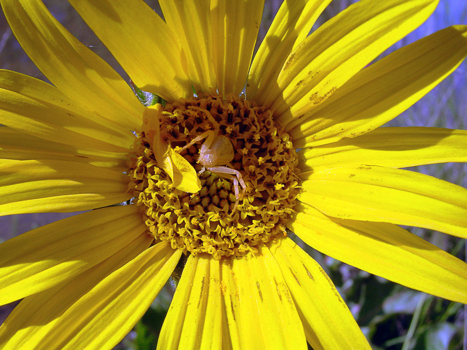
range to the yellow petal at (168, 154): 7.4 centimeters
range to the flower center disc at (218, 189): 7.9 centimeters
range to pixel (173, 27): 6.8 centimeters
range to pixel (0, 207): 6.4 centimeters
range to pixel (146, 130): 7.5 centimeters
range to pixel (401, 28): 6.1 centimeters
